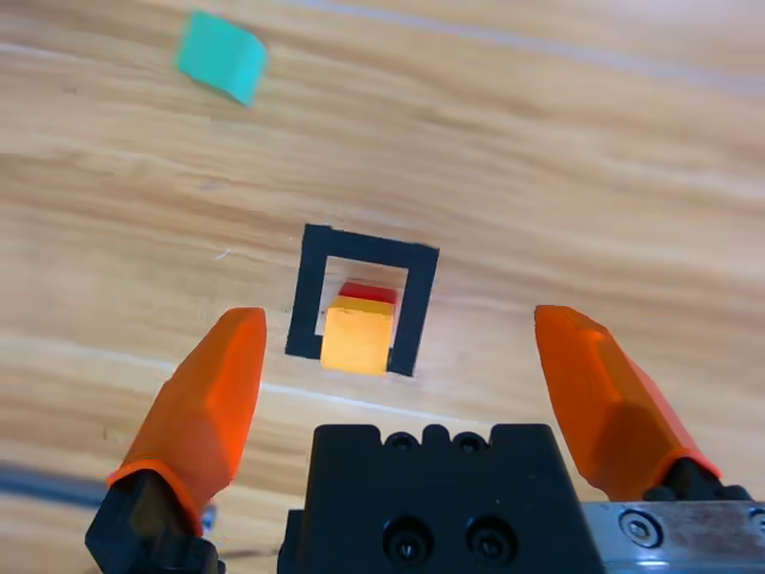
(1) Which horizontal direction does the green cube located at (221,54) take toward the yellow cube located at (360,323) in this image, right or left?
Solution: Right
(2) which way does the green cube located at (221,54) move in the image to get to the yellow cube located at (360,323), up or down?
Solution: Down
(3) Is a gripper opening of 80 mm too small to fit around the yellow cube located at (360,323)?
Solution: No
